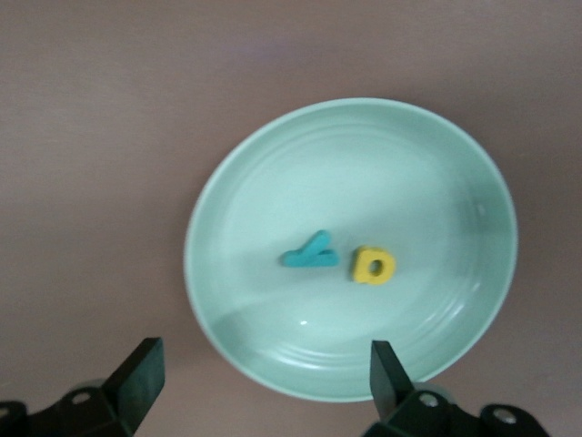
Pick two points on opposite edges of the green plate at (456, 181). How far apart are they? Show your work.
Physical span ≈ 19.7 cm
Opposite edges: (189, 300), (511, 198)
Span in the image = √((511 - 189)² + (300 - 198)²) = 338 px
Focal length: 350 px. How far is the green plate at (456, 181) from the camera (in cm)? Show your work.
Depth = focal length × physical span / span in the image = 350 × 19.7 / 338 = 20.4 cm
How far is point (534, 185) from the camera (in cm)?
22.6
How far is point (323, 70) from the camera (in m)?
0.201
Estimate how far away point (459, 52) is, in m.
0.200
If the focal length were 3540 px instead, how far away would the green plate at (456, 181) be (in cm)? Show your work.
Depth = focal length × physical span / span in the image = 3540 × 19.7 / 338 = 206.3 cm
